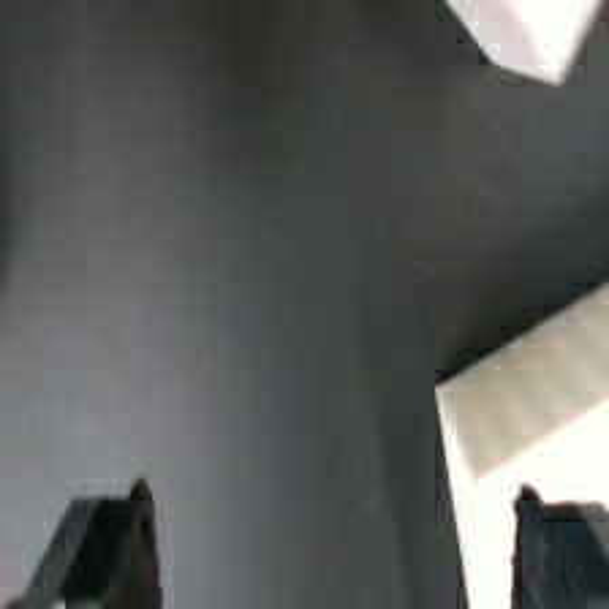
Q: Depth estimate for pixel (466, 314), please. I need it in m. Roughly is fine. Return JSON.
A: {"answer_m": 0.14}
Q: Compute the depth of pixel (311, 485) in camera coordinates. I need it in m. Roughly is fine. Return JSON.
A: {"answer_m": 0.15}
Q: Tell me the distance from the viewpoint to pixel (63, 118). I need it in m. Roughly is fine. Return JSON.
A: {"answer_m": 0.12}
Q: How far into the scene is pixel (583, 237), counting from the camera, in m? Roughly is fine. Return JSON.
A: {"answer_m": 0.14}
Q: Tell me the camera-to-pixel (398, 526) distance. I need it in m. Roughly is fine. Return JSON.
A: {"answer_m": 0.15}
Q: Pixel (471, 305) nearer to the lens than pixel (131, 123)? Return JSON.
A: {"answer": false}
